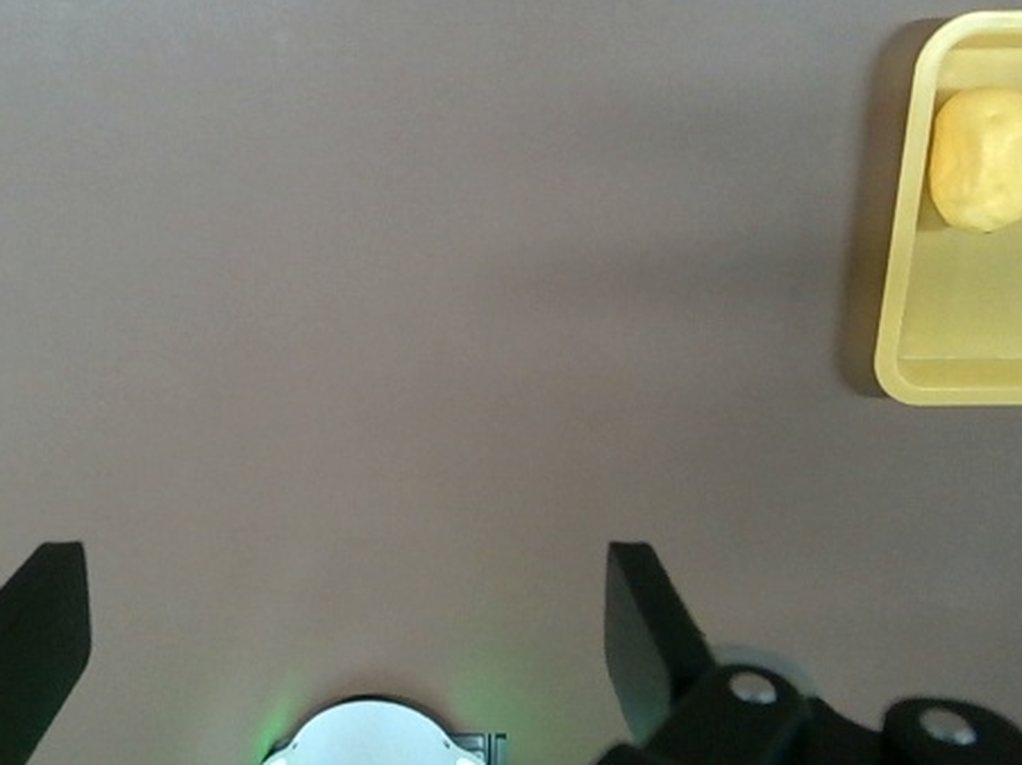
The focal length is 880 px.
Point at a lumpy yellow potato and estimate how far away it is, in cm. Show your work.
Location: (991, 132)
Opposite edges: (989, 89), (989, 230)
Span in the image = 230 - 89 = 141 px
True span: about 8.8 cm
Depth = focal length * true span / span in the image = 880 * 8.8 / 141 = 54.9 cm
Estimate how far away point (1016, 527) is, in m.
0.66
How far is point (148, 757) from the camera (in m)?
0.77
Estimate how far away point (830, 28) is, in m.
0.56
